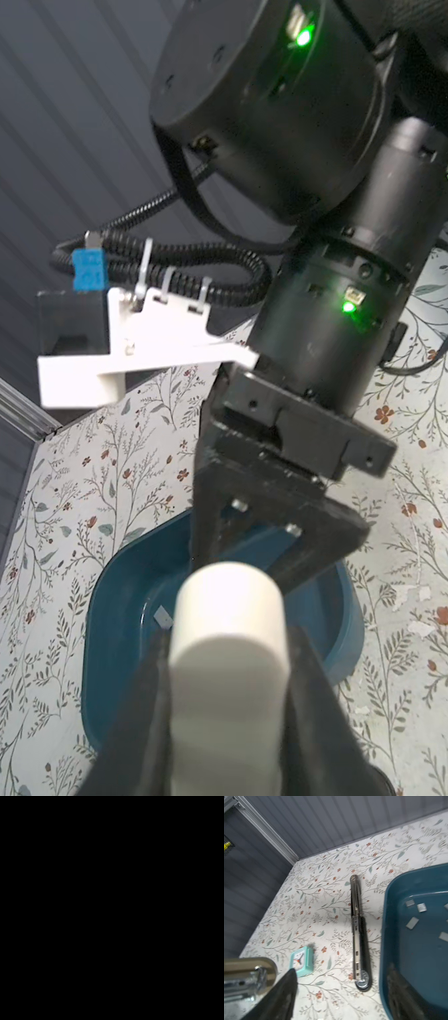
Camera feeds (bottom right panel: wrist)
From the fingertips, the distance to the long black stapler at (359, 929) comes to 20.5 centimetres.
